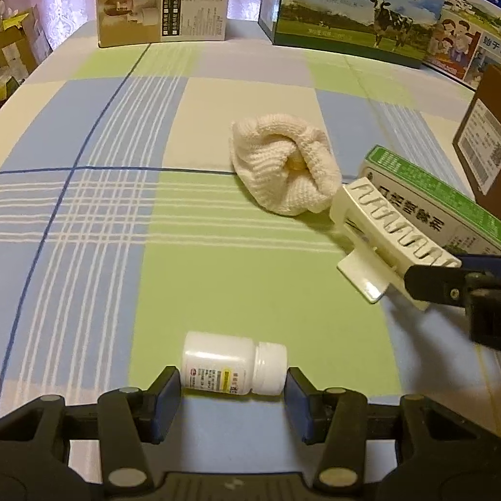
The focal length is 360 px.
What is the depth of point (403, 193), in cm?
20.4
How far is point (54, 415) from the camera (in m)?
0.081
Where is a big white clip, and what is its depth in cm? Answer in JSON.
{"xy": [387, 244], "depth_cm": 18.8}
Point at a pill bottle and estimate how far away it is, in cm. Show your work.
Position in the image: (225, 364)
Endpoints: (230, 394), (237, 337)
Apparent span = √((237 - 230)² + (394 - 337)²) = 57 px
Real span ≈ 2.5 cm
Distance from the camera = focal length × real span / apparent span = 360 × 2.5 / 57 = 15.8 cm
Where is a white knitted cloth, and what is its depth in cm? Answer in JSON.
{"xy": [282, 157], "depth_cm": 21.3}
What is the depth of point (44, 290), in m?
0.195
